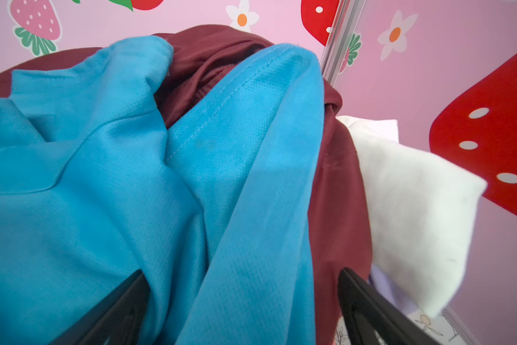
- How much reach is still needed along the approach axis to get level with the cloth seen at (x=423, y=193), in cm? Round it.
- approximately 2cm
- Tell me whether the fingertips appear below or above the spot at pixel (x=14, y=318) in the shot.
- above
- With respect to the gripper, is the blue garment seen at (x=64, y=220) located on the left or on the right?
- left
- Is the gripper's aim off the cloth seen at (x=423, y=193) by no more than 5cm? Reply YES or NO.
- NO
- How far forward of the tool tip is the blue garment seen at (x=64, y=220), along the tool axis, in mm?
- approximately 7mm
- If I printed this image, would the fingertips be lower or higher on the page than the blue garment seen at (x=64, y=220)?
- lower
